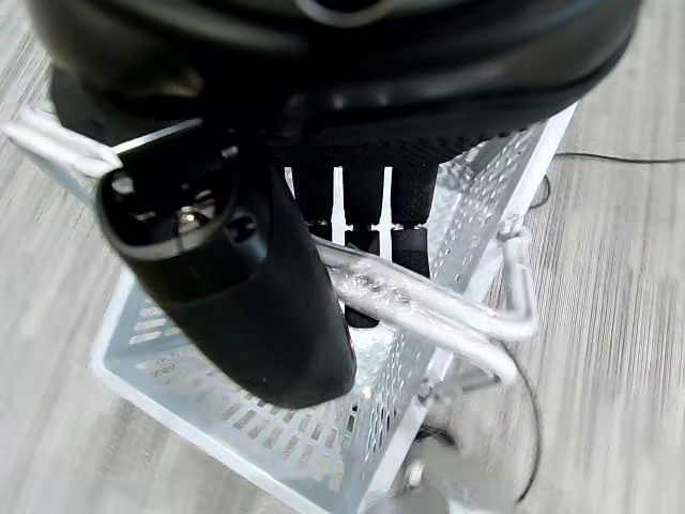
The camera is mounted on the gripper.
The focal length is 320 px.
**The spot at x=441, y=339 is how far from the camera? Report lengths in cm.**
Around 10.8 cm

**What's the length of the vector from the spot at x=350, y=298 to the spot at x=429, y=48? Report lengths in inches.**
Around 2.7 in

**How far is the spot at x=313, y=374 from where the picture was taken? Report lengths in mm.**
Around 84 mm

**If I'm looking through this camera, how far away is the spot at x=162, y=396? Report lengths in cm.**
Around 27.3 cm

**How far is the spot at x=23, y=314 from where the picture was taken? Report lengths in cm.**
Around 66.3 cm

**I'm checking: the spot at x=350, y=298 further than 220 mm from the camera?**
No

